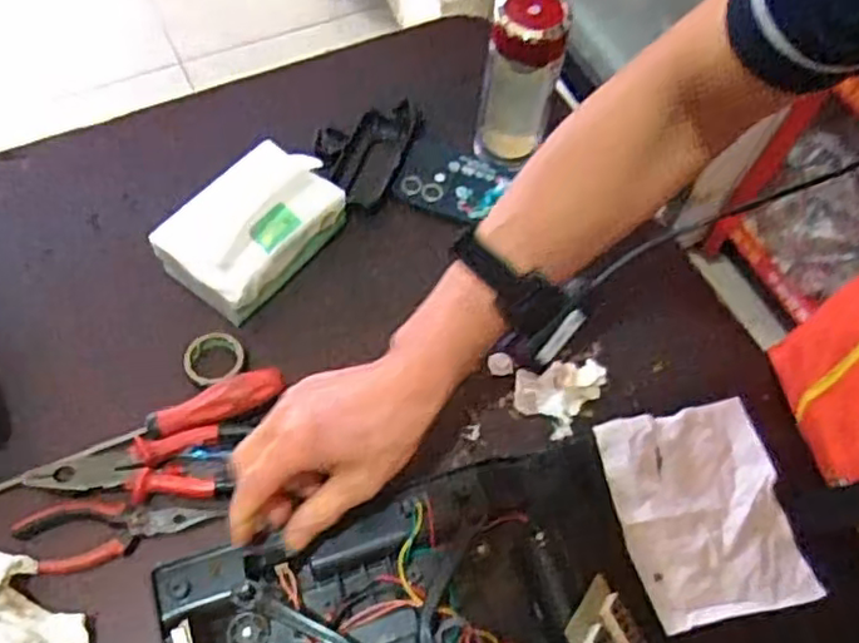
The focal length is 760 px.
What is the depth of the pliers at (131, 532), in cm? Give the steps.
Edge pixels: (34, 572), (224, 509)
Physical size across the view ≈ 14.6 cm
Apparent size = √((224 - 34)² + (572 - 509)²) = 200 px
Distance from the camera = focal length × physical size / apparent size = 760 × 14.6 / 200 = 55.5 cm
